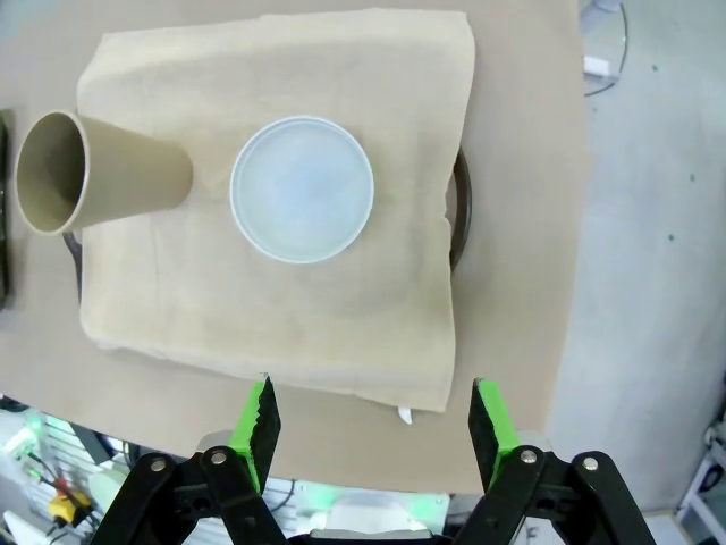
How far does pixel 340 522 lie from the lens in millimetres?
550

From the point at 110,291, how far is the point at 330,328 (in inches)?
9.71

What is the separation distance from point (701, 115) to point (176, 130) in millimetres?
1675

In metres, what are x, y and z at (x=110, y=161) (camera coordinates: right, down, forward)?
(-0.168, -0.079, 0.228)

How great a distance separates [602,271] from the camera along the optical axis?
1244 mm

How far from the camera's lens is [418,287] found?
1.166 ft

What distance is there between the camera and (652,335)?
4.140ft

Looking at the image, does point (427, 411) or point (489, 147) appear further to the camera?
point (427, 411)

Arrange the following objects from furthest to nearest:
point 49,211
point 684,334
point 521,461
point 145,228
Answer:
1. point 684,334
2. point 145,228
3. point 49,211
4. point 521,461

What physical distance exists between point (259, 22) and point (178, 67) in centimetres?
8.9

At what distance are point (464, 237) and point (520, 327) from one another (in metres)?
0.115

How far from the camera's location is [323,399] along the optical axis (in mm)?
406

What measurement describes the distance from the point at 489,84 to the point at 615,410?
1.480m

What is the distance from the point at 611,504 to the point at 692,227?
160.2 cm

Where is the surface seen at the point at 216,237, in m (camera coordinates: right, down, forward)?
(-0.142, -0.042, 0.373)

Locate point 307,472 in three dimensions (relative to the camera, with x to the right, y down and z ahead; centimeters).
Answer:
(-6.4, 21.4, 42.8)

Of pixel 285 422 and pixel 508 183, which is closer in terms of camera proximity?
pixel 508 183

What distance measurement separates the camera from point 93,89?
0.336 meters

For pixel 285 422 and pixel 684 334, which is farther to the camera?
pixel 684 334

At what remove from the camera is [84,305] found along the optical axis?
38.5cm

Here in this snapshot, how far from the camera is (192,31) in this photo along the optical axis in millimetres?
338

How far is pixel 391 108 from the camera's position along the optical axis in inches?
12.94

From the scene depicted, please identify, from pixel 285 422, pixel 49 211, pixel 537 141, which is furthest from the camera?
pixel 285 422
